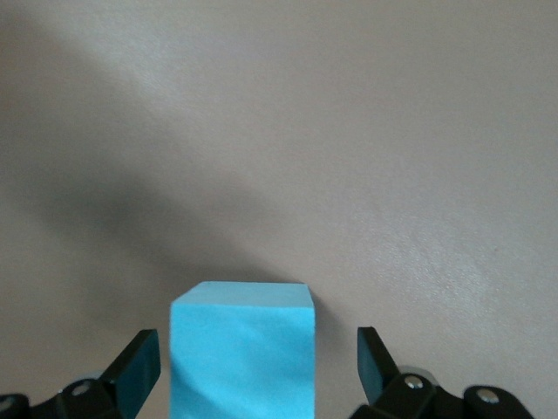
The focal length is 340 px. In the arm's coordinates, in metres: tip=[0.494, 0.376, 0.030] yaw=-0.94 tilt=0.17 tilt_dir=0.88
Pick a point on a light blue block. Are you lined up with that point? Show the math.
Light blue block: pixel (242, 350)
Spot straight below the gripper: (258, 333)
Error right in the picture ~ -0.003 m
Error up in the picture ~ 0.002 m
Picture right, in the arm's axes = (cos(yaw), sin(yaw)) = (cos(-0.94), sin(-0.94)) = (0.590, -0.808)
Picture up, in the arm's axes = (-sin(yaw), cos(yaw)) = (0.808, 0.590)
Move = error right * picture right + error up * picture up = -0.003 * (0.590, -0.808) + 0.002 * (0.808, 0.590) = (0.000, 0.004) m
New position = tip + move = (0.494, 0.376) + (0.000, 0.004) = (0.494, 0.380) m
Distance to move = sqrt(0.000**2 + 0.004**2) = 0.004 m
Lined up (within 0.02 m)? 0.004 < 0.02, so yes
